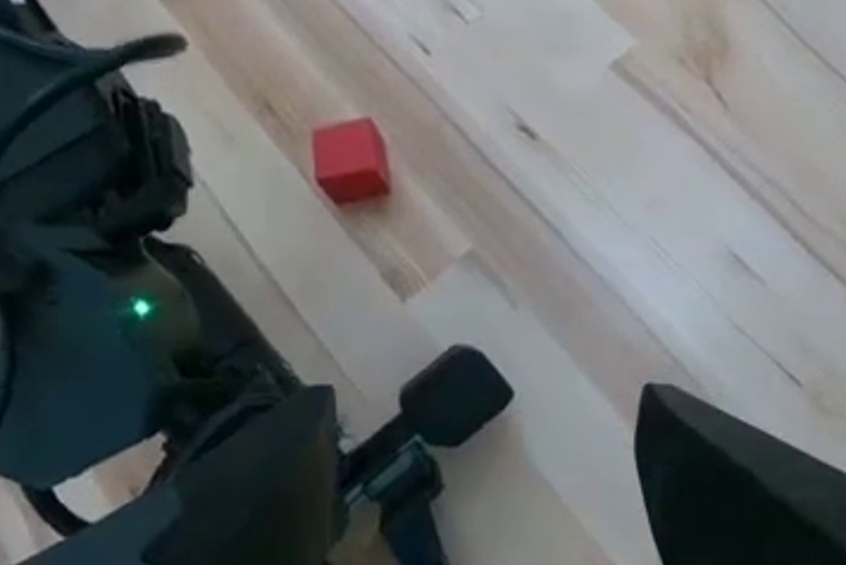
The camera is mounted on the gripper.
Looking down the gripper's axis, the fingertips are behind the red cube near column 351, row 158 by 27.7 centimetres.
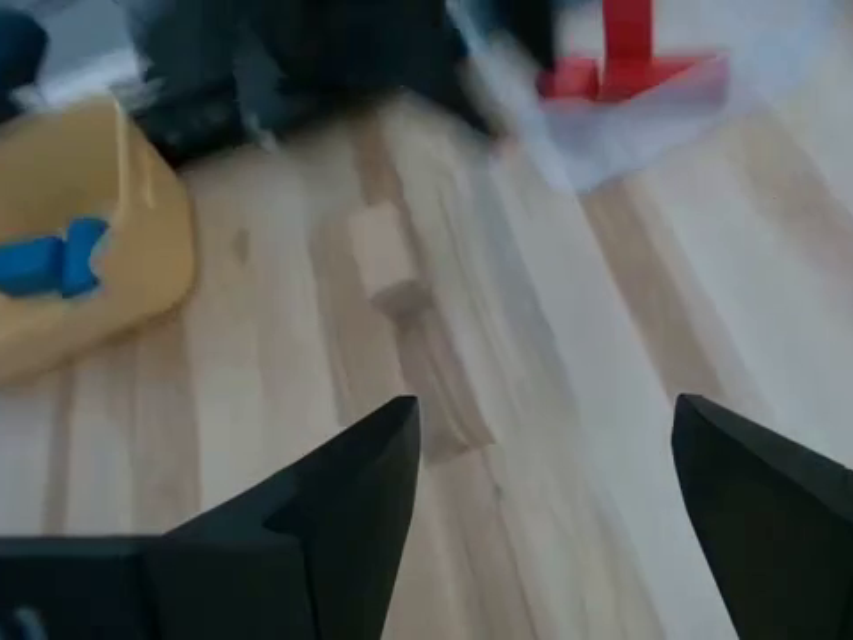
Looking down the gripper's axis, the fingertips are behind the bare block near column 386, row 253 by 23.0 centimetres.
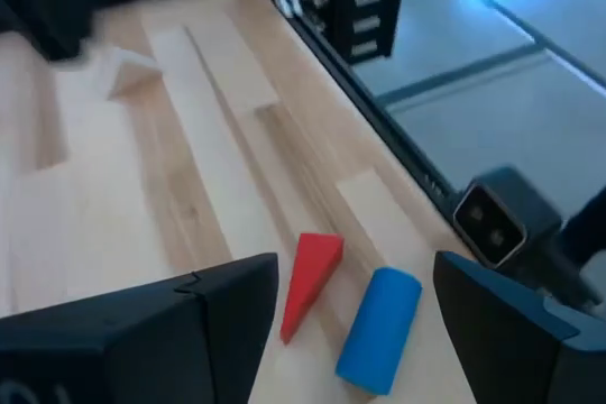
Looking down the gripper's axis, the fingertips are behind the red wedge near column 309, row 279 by 7.8 centimetres.
